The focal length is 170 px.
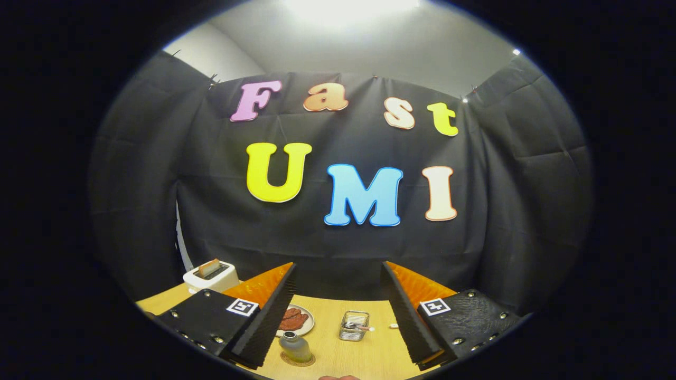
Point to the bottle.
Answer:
(294, 347)

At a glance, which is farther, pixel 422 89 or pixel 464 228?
pixel 422 89

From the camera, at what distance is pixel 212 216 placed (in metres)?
0.698

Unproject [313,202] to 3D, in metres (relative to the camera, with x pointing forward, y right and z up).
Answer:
(0.718, -0.121, -0.026)

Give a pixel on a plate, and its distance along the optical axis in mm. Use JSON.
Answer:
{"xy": [310, 323], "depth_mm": 398}

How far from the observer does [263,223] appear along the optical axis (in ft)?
2.325

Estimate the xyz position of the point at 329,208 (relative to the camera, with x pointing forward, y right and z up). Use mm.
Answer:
(716, -54, -56)

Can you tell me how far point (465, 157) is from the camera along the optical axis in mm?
730

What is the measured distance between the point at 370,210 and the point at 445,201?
35.8 cm

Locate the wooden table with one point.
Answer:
(380, 348)

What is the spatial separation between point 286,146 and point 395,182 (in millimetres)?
516

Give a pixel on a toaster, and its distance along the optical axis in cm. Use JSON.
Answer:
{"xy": [210, 276], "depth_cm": 39.0}

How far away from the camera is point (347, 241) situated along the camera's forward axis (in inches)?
27.67

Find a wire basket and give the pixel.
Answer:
(354, 325)

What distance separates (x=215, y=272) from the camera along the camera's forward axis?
42.3cm

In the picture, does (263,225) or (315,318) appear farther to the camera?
(263,225)

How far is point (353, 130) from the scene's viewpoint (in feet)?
2.435

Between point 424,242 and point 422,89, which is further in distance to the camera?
point 422,89

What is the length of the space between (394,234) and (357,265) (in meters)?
0.224

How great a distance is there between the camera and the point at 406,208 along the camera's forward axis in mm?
714

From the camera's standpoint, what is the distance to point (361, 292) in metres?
0.689

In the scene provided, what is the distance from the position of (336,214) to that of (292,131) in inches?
19.09
